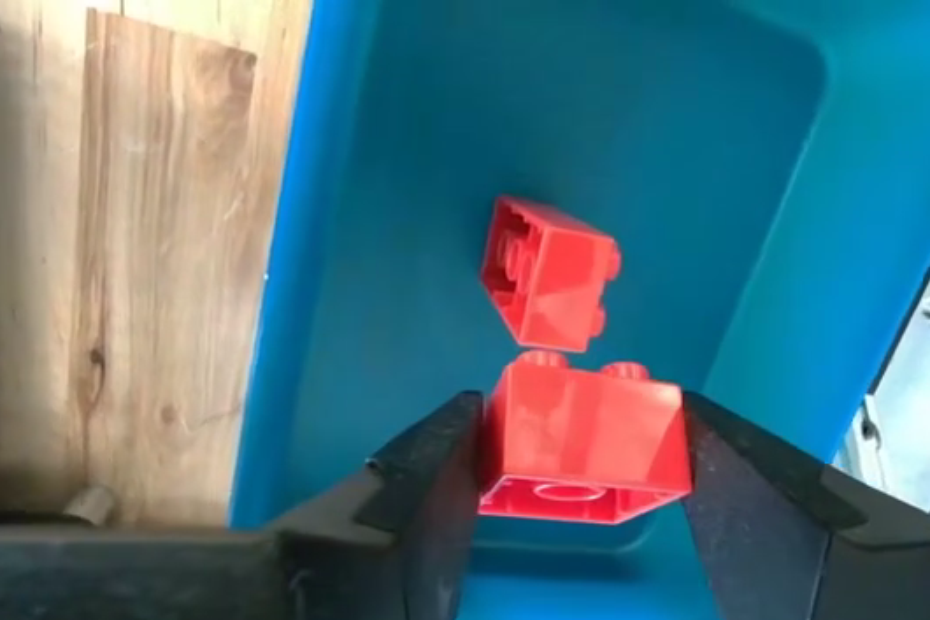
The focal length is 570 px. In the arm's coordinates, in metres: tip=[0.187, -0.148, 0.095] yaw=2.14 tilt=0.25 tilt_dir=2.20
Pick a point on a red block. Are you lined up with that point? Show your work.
Red block: pixel (581, 446)
Spot straight below the gripper: (586, 420)
Gap right in the image ≈ -0.006 m
Gap up in the image ≈ 0.005 m, ignoring height (the point only appears below the landing spot because of the viewpoint)
Image right, in the arm's axes = (cos(yaw), sin(yaw)) = (cos(2.14), sin(2.14)) = (-0.539, 0.842)
Image up, in the arm's axes = (-sin(yaw), cos(yaw)) = (-0.842, -0.539)
Move = gap right * image right + gap up * image up = -0.006 * (-0.539, 0.842) + 0.005 * (-0.842, -0.539) = (-0.001, -0.008) m
Goal = tip + move = (0.187, -0.148) + (-0.001, -0.008) = (0.186, -0.156) m
Length of the move = sqrt((-0.001)^2 + (-0.008)^2) = 0.008 m
Lined up (within 0.02 m)? 0.008 < 0.02, so yes
